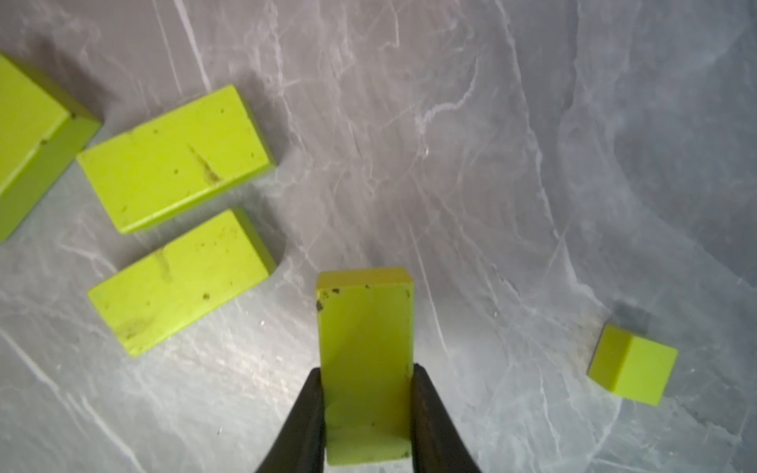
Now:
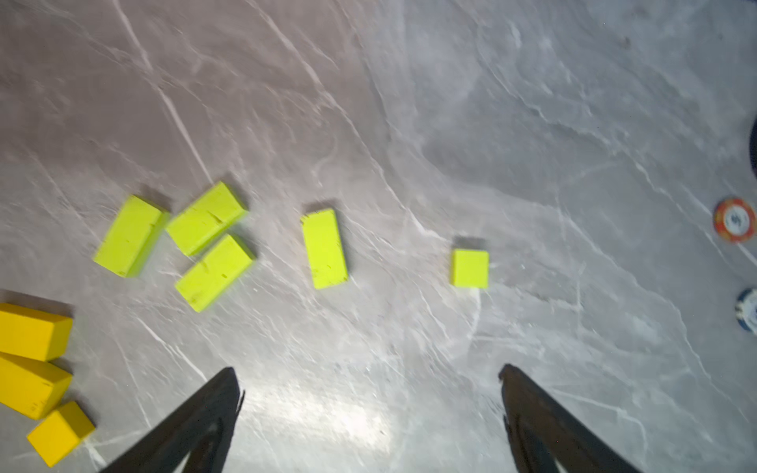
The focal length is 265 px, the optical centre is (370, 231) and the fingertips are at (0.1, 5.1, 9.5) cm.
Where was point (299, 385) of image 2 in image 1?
out of view
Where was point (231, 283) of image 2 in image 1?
[216, 307]
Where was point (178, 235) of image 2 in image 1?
[109, 181]
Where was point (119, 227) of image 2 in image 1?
out of view
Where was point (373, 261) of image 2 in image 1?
[483, 315]
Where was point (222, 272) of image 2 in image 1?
[201, 288]
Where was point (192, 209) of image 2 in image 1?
[151, 130]
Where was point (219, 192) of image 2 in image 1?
[220, 109]
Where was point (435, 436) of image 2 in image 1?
out of view
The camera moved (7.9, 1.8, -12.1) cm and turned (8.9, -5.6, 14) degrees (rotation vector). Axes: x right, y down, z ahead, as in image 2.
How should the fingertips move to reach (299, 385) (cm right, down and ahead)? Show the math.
Same point in image 1: out of view, so can't triangulate
Depth by eye ≈ 23.5 cm
Right of the camera ≈ -6.3 cm
Down from the camera ≈ 12.8 cm
From the fingertips = (right, down, depth) − fingertips = (-6.3, 12.8, 23.5) − (0.1, 5.1, 9.5) = (-6.4, 7.7, 14.0) cm
Would the fingertips close on that exact spot? no
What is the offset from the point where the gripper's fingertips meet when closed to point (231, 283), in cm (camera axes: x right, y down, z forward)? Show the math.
Same point in image 1: (216, 307)
Lens distortion: small
Without the rotation = (216, 307) rotated by (-8.9, 5.6, -14) degrees = (268, 382)
Shift in y = 382 − 283 = 99 px
Pixels from centre = 382 − 231 = 151 px
Depth = (focal length × move down − pixels from centre × move ahead) / shift = (265 × 1.8 − 151 × (-12.1)) / 99 = (477 − (-1827.1)) / 99 = 2304.1 / 99 = 23.3 cm
Right of the camera ≈ -12.2 cm
Down from the camera ≈ 4.3 cm
From the fingertips = (right, down, depth) − fingertips = (-12.2, 4.3, 23.3) − (0.1, 5.1, 9.5) = (-12.3, -0.8, 13.8) cm
Would the fingertips close on that exact spot? no
